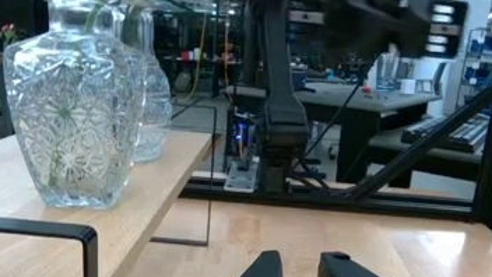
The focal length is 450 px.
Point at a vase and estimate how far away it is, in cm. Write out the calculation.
Pixel: (73, 70)
Edge pixels: (7, 92), (141, 97)
Span in pixels = √((141 − 7)² + (97 − 92)²) = 134 px
Real span ≈ 7.2 cm
Depth = focal length × real span / span in pixels = 450 × 7.2 / 134 = 24.2 cm
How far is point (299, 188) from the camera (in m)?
0.823
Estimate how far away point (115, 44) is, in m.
0.261
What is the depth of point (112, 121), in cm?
25.7
